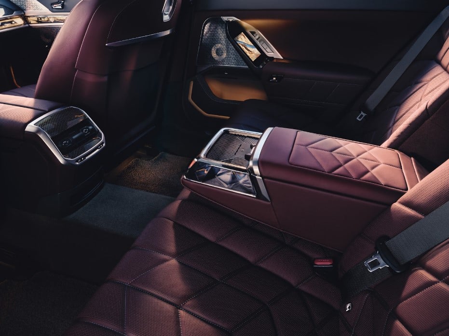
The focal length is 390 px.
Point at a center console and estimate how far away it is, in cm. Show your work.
Location: (302, 181)
Edge pixels: (188, 169), (412, 187)
Span in pixels = √((412 − 188)² + (187 − 169)²) = 225 px
True span ≈ 50.8 cm
Depth = focal length × true span / span in pixels = 390 × 50.8 / 225 = 88.1 cm
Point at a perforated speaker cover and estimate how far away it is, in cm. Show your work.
Location: (217, 46)
Edge pixels: (206, 20), (226, 66)
Span in pixels = √((226 − 206)² + (66 − 20)²) = 50 px
True span ≈ 19.9 cm
Depth = focal length × true span / span in pixels = 390 × 19.9 / 50 = 155.2 cm
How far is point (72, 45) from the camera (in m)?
1.021
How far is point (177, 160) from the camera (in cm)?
171.5
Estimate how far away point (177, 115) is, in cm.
168.6
